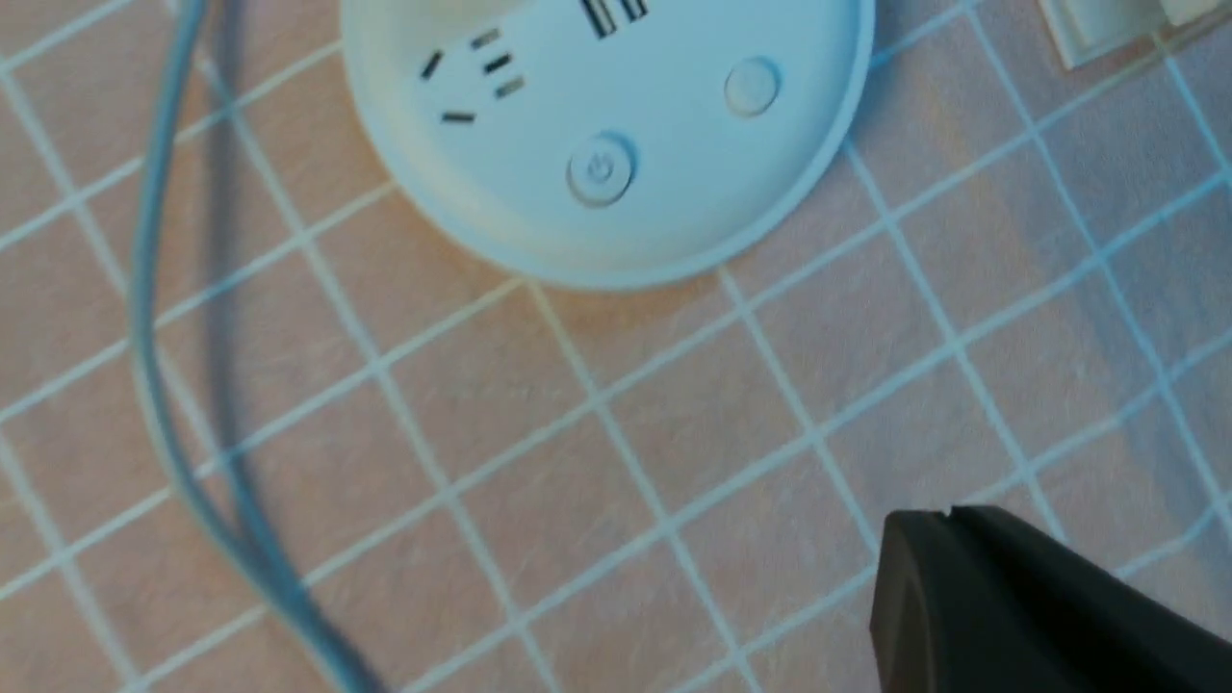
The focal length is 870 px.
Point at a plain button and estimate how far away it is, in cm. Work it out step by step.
Pixel: (752, 85)
Endpoints: (752, 58), (752, 116)
Size in the image = 116 - 58 = 58 px
Real size ≈ 1.4 cm
Depth = focal length · real size / size in the image = 870 · 1.4 / 58 = 21.0 cm
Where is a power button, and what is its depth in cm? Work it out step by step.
Pixel: (599, 170)
Endpoints: (574, 193), (628, 151)
Size in the image = √((628 - 574)² + (193 - 151)²) = 68 px
Real size ≈ 1.6 cm
Depth = focal length · real size / size in the image = 870 · 1.6 / 68 = 20.5 cm
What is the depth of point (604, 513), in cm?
24.4
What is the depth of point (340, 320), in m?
0.239
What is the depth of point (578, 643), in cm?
24.5
